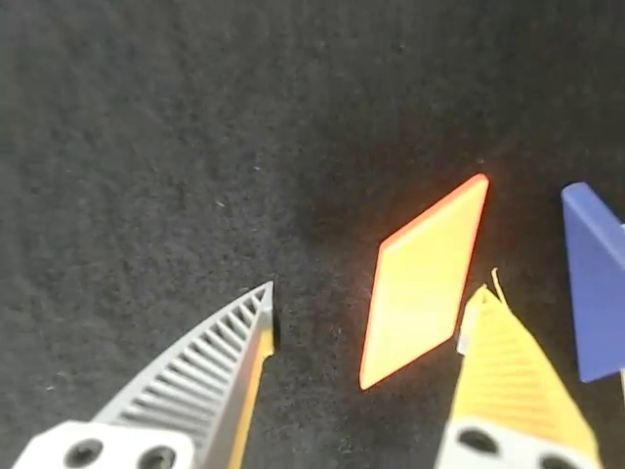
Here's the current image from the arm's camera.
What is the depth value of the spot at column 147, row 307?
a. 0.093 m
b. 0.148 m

b.

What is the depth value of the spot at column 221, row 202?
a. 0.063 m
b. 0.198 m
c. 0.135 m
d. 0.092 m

c.

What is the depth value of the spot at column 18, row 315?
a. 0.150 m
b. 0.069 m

a.

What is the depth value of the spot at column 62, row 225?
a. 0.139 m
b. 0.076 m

a.

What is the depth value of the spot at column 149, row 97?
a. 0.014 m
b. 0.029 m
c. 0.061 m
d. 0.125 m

d.

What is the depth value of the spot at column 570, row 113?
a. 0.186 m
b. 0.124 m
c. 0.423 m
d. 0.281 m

b.

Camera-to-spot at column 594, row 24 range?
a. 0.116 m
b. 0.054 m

a.

